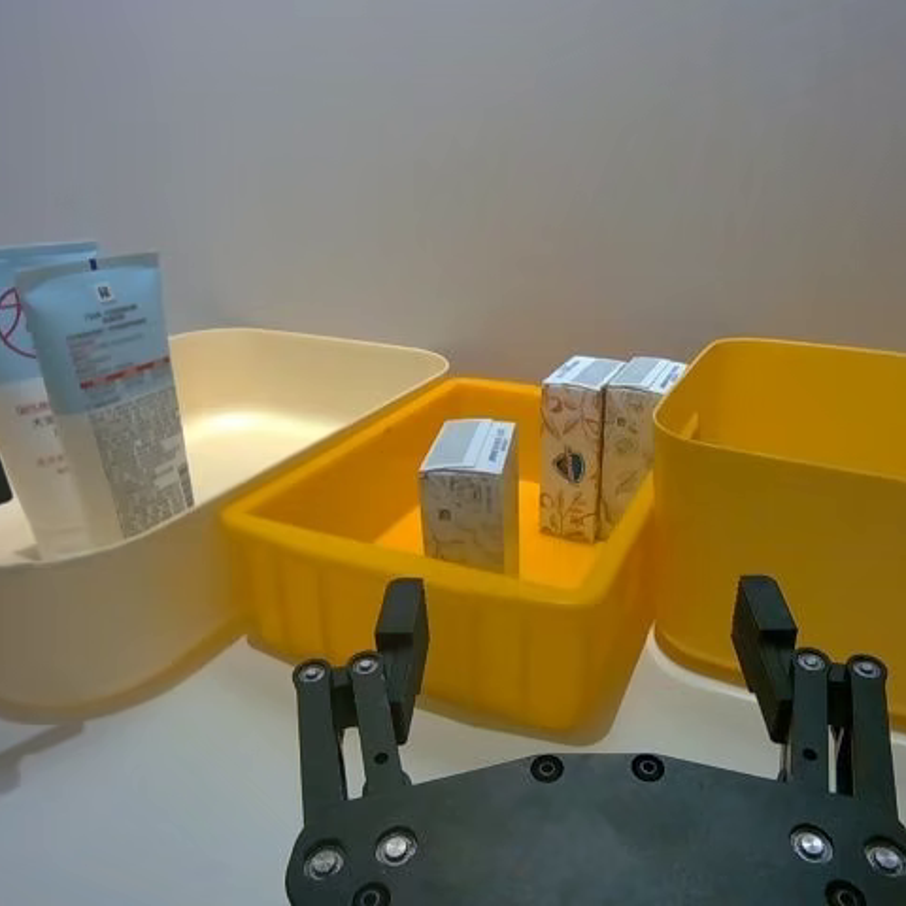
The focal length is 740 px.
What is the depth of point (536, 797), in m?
0.116
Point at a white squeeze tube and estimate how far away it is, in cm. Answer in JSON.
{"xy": [95, 312], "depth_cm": 33.7}
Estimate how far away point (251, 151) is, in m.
0.570
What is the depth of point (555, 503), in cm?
45.0
